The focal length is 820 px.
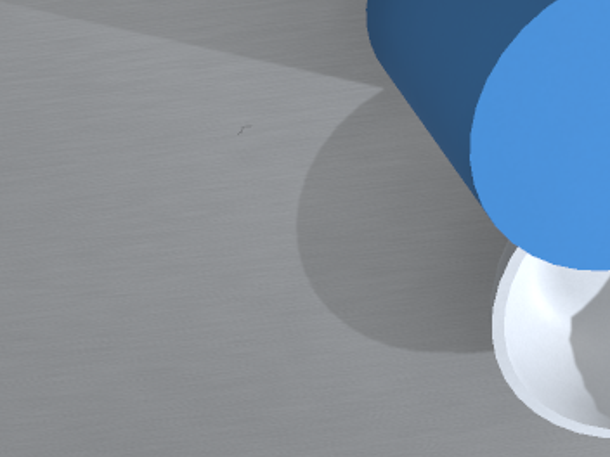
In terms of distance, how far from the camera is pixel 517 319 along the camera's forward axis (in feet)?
0.745

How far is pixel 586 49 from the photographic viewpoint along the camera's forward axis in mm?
117

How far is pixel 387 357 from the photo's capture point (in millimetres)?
243

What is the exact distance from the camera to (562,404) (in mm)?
226

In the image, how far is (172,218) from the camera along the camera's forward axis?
215 mm

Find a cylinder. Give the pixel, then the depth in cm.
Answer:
(583, 82), 11.9 cm

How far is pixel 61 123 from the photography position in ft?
0.657

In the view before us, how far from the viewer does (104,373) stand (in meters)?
0.235

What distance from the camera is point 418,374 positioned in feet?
0.811
